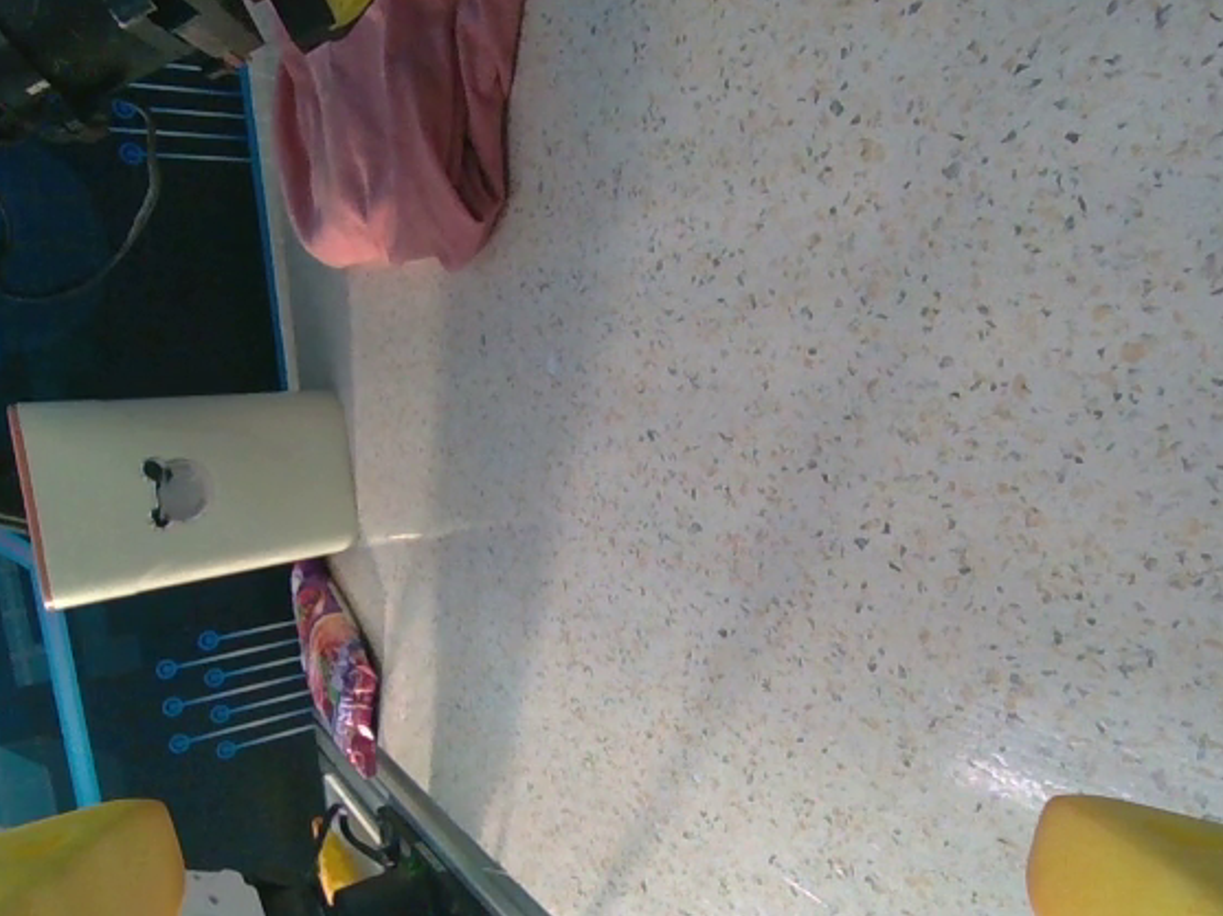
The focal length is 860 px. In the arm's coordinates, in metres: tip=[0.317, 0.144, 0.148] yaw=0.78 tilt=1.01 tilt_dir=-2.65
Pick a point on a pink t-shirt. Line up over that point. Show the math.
Pink t-shirt: pixel (400, 121)
Going straight down, the gripper lands at: (1195, 612)
Offset right in the image ≈ -0.289 m
Offset up in the image ≈ 0.142 m
Image right, in the arm's axes = (cos(yaw), sin(yaw)) = (cos(0.78), sin(0.78)) = (0.711, 0.703)
Image up, in the arm's axes = (-sin(yaw), cos(yaw)) = (-0.703, 0.711)
Move = offset right × image right + offset up × image up = -0.289 × (0.711, 0.703) + 0.142 × (-0.703, 0.711) = (-0.305, -0.102) m
New position = tip + move = (0.317, 0.144) + (-0.305, -0.102) = (0.012, 0.042) m
Length of the move = √((-0.305)² + (-0.102)²) = 0.322 m
Lined up already (within 0.02 m)? 0.322 ≥ 0.02, so no
